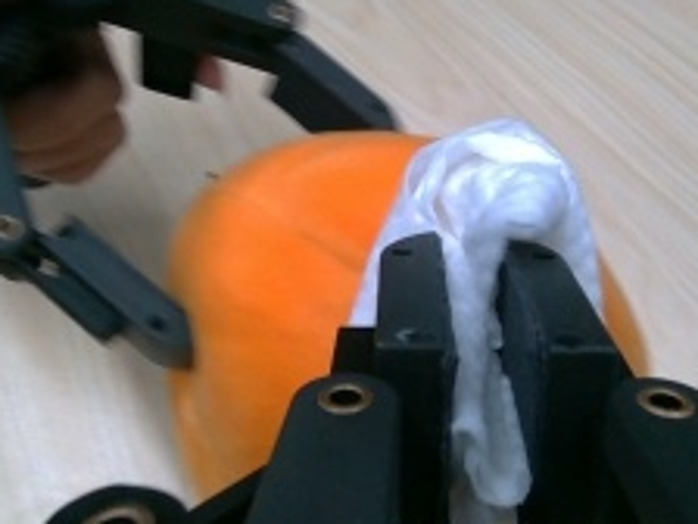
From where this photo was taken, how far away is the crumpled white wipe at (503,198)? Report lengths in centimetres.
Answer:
9.2 cm
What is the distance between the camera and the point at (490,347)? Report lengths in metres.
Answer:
0.090 m
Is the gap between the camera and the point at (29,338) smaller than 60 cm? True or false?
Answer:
true
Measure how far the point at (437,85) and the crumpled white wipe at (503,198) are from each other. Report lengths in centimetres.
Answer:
25.2 cm
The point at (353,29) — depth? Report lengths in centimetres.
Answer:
35.9 cm
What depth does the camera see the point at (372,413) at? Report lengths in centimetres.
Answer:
6.5 cm
